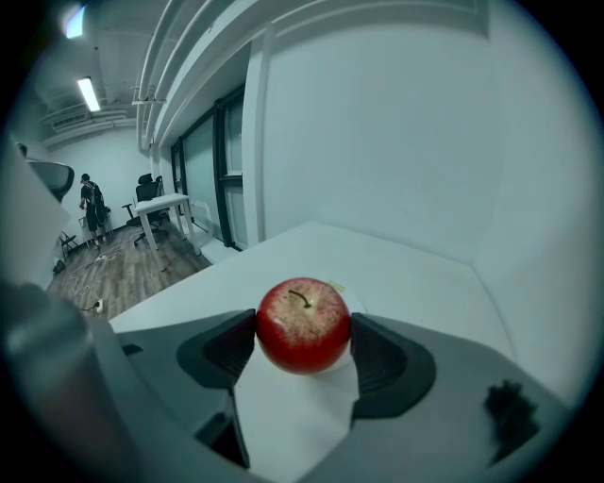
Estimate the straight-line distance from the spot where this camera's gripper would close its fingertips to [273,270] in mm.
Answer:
188

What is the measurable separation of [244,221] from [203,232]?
1.21 metres

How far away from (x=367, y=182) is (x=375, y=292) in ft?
1.18

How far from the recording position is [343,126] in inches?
15.70

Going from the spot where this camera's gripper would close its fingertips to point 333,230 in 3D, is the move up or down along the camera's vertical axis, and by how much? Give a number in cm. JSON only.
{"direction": "up", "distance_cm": 9.3}

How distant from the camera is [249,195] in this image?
72.4 cm

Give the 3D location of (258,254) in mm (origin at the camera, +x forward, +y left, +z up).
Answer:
(336, 111, -30)

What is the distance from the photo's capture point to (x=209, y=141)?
53.59 inches

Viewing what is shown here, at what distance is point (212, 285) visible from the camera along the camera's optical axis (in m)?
0.23

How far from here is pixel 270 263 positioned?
1.000 feet

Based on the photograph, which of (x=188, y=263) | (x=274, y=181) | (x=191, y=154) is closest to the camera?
(x=274, y=181)

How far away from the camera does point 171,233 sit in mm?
2155

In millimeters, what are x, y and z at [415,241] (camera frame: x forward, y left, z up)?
(402, -370, 3)

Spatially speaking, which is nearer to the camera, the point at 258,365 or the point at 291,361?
the point at 291,361

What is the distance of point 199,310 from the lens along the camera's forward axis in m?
0.18

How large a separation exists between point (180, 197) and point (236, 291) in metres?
1.78

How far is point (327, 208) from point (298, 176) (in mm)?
185

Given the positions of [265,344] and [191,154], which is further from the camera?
[191,154]

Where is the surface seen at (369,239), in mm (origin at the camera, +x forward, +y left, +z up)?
(439, -213, 9)

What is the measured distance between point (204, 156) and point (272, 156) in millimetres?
1684

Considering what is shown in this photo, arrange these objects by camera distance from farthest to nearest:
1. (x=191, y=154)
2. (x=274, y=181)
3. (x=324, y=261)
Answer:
(x=191, y=154) > (x=274, y=181) > (x=324, y=261)

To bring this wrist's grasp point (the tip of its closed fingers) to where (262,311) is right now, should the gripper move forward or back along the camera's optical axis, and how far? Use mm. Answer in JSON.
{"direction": "back", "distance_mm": 23}

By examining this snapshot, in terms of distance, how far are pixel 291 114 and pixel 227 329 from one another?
71.4 cm

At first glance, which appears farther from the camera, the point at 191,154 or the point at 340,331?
the point at 191,154

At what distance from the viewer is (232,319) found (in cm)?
6.8

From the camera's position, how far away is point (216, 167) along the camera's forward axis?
4.187 ft

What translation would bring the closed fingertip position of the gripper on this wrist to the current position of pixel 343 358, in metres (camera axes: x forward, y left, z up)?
(0.031, -0.053, -0.084)
